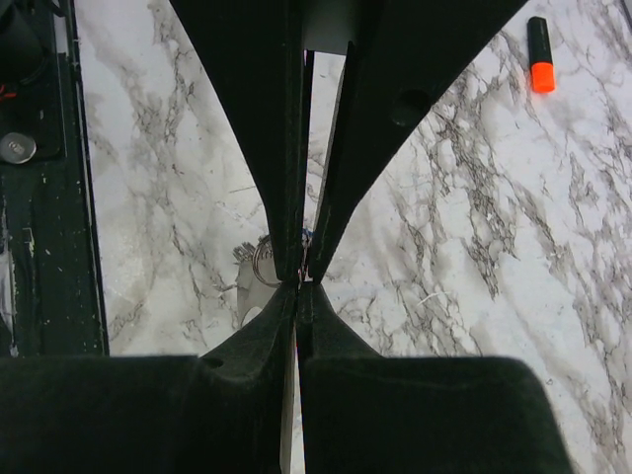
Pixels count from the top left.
Report the depth value at point <436, 383>. In centimeters, please.
3.3cm
At what distance from the camera does point <97, 345> appear in centimeters?
32.9cm
Can you estimate how far point <97, 345> is from point <436, 362> in centimeters?
36.5cm
Point <436, 383> and point <390, 179>: distance in centimeters?
39.7cm
which of point <205, 423> and point <439, 114> does the camera see from farther away
Point <439, 114>
How far back from the lens is point <479, 114> in centimeters?
45.8cm
Can you tell how much farther the camera is from point <390, 179> than from point <436, 362> in centimeters?
38.3cm
